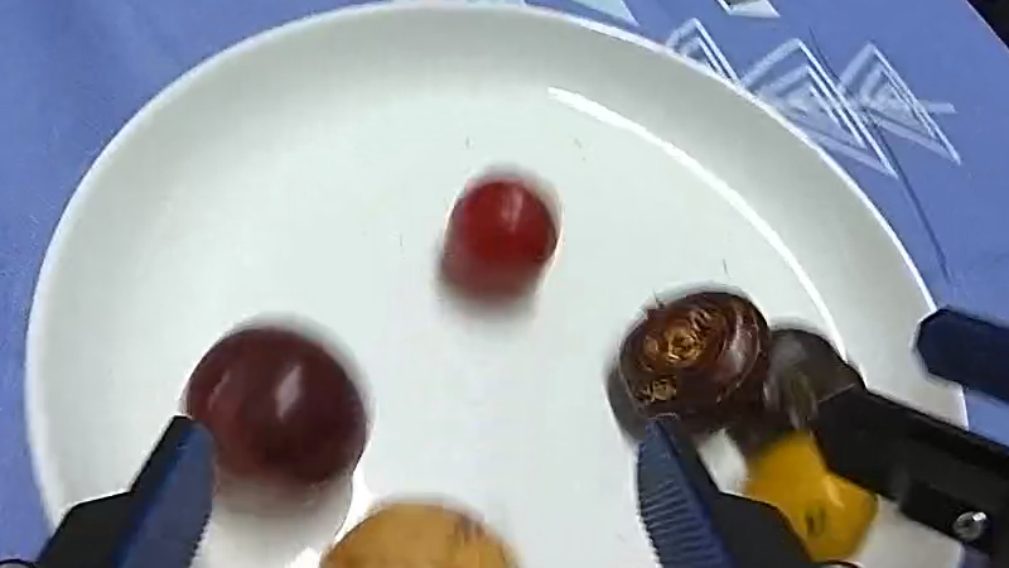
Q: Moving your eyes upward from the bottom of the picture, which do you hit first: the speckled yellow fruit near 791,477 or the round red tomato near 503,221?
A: The speckled yellow fruit
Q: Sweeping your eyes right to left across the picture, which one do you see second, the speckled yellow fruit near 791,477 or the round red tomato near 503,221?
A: The round red tomato
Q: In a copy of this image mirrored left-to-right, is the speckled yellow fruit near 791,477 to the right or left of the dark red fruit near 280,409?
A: Left
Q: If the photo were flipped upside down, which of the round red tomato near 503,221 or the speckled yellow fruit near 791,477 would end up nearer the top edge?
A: The speckled yellow fruit
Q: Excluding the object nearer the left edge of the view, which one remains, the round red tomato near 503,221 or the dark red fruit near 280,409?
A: The round red tomato
